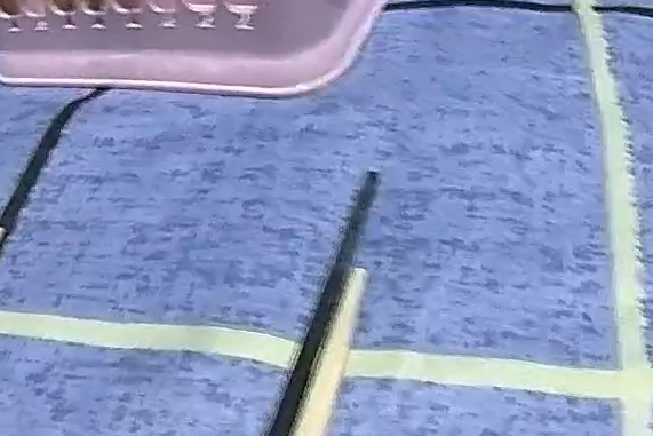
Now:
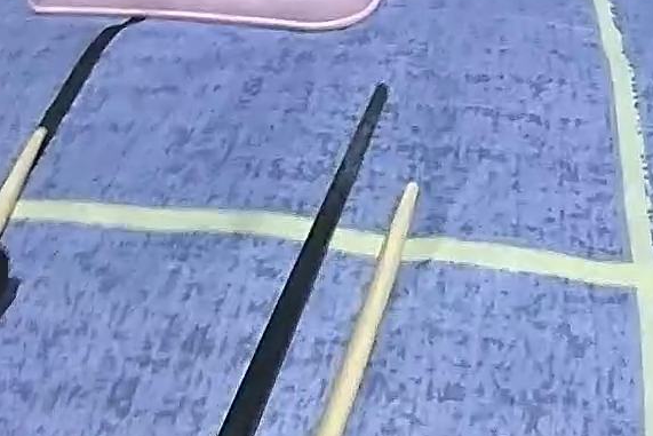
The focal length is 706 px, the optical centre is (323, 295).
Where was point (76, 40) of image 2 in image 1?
[37, 119]
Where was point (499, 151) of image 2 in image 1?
[474, 240]
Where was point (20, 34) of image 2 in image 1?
out of view
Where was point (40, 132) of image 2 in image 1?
out of view
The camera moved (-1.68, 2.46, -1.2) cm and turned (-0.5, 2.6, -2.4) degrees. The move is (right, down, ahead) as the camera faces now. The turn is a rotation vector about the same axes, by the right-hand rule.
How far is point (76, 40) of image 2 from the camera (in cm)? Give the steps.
Match in image 1: (37, 119)
Lens distortion: too large to triangulate
Estimated depth ≈ 22.7 cm
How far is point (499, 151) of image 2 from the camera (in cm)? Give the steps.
Match in image 1: (474, 240)
Lens distortion: too large to triangulate
Estimated depth ≈ 17.9 cm
